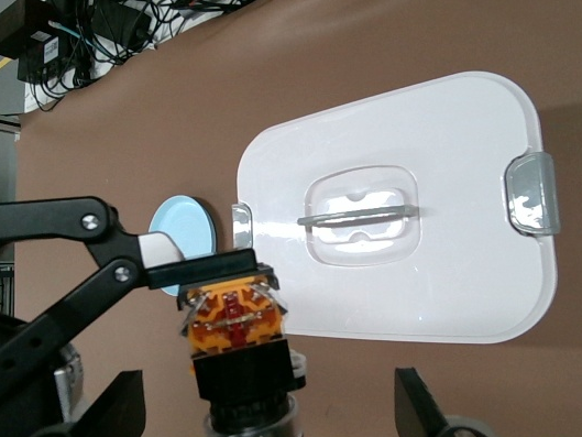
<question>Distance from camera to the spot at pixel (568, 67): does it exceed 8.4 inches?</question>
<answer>Yes.</answer>
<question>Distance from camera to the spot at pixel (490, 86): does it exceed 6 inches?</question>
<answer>Yes.</answer>
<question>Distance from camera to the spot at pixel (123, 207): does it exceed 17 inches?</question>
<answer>Yes.</answer>
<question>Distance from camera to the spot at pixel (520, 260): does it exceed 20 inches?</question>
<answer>No.</answer>
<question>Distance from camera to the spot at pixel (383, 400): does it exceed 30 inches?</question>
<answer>No.</answer>
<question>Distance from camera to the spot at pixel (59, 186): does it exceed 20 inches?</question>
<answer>Yes.</answer>
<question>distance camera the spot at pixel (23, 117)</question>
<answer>About 48.7 inches.</answer>
